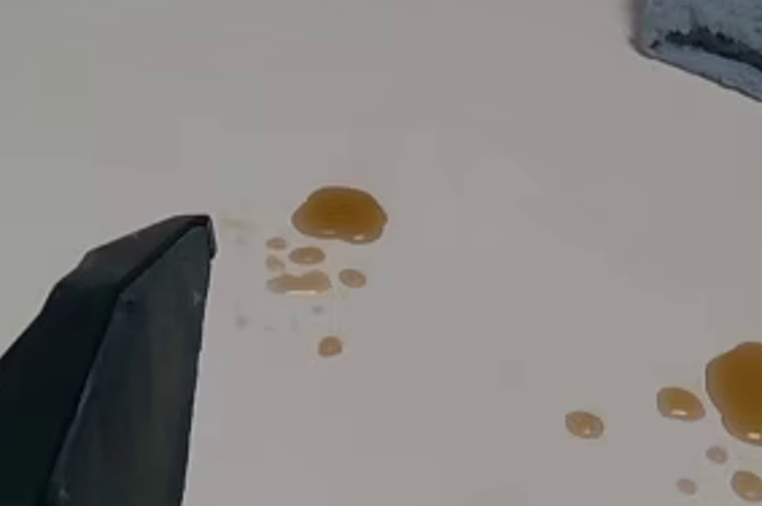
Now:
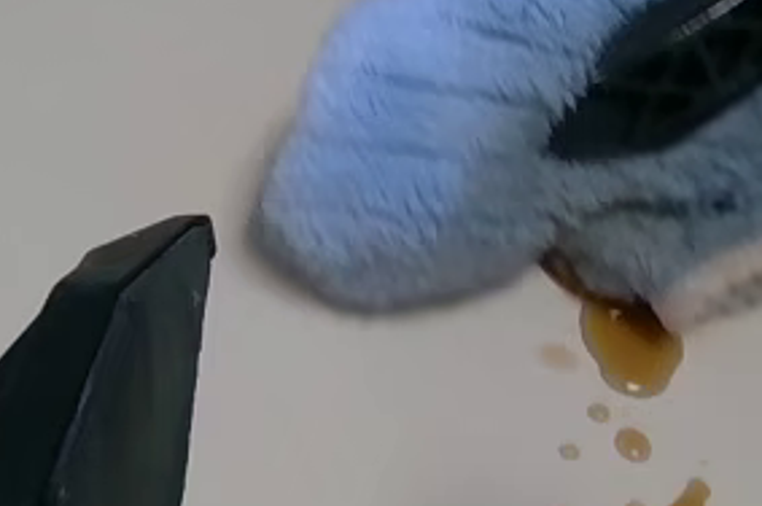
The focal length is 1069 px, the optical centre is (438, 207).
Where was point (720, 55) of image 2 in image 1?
moved
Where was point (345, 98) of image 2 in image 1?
moved
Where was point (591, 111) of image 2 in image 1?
moved
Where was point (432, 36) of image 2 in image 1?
moved
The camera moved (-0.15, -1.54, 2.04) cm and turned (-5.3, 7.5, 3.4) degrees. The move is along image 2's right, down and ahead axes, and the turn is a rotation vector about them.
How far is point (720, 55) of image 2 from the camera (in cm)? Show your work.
In image 1: it moved, so can't triangulate
Depth ≈ 25.3 cm
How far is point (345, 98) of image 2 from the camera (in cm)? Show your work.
In image 1: it moved, so can't triangulate
Depth ≈ 24.4 cm
